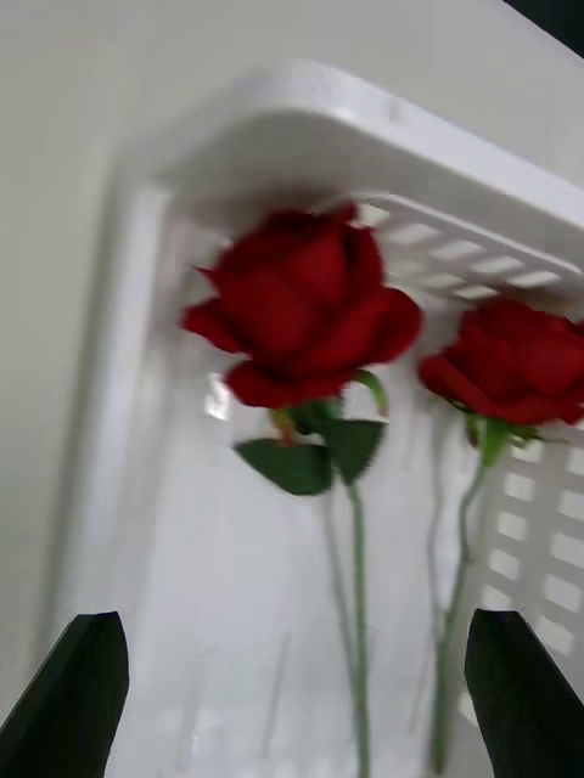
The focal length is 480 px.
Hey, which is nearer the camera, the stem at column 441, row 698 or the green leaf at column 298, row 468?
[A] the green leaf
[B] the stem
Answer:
A
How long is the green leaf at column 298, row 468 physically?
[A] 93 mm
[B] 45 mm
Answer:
B
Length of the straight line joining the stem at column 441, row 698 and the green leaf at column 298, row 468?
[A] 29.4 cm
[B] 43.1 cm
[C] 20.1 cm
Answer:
C
